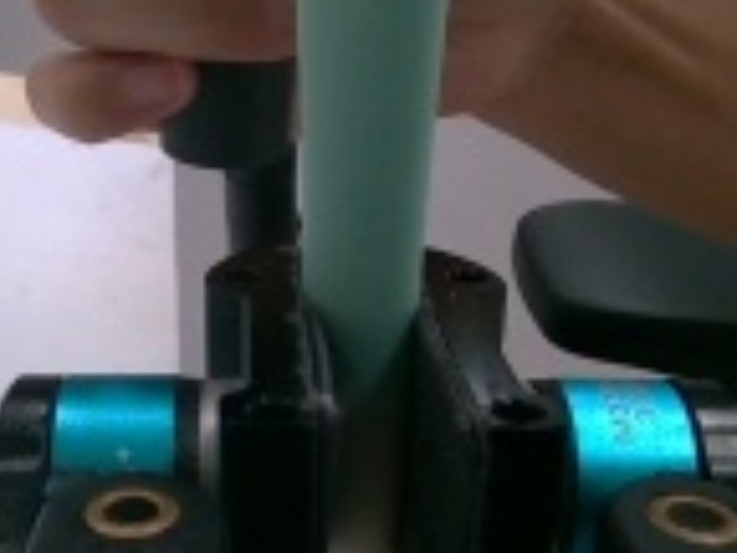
depth at the mint-green utensil at pixel <381, 7> (centimetres) = 7.9
sensor-to-point at <304, 376> distance (centimetres) = 8.5
range to the point at <7, 176> (centimetres) = 43.1
